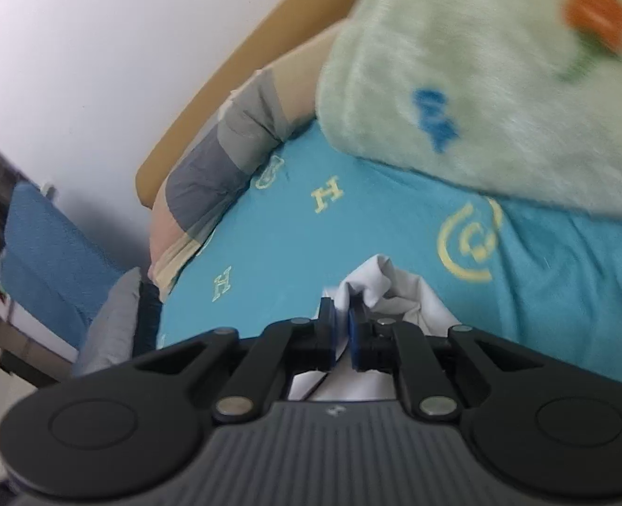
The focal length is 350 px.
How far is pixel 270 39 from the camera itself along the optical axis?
78.5 cm

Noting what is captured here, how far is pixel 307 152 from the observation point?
543 millimetres

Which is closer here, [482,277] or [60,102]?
[482,277]

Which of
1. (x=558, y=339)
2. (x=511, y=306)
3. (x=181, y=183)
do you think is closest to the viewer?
(x=558, y=339)

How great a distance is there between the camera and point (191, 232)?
0.676 m

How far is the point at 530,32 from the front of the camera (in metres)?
0.134

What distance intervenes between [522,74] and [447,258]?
143 mm

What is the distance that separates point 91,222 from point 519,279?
1432 mm

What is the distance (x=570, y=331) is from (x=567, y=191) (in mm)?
88

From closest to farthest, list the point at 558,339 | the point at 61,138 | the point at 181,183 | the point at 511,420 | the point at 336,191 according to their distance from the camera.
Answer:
the point at 511,420 → the point at 558,339 → the point at 336,191 → the point at 181,183 → the point at 61,138

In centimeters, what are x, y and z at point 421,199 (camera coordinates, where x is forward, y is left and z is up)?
(30.1, -10.1, 4.8)

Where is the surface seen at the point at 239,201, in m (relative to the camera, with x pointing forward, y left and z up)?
(0.664, 0.142, 0.099)

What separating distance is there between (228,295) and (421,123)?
0.357 m

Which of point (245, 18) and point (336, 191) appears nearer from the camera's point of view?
point (336, 191)

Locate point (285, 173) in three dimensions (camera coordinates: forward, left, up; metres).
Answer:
(0.553, 0.042, 0.129)

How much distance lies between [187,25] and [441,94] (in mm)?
935

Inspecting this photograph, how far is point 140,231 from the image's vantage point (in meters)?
1.238

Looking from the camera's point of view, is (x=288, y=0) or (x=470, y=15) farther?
(x=288, y=0)

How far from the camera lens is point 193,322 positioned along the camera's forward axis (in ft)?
1.758

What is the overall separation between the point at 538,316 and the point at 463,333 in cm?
12.7

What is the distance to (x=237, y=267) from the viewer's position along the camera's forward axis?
51.4 cm

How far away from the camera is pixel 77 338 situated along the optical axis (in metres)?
1.264

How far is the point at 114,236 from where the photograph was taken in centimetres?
123.9
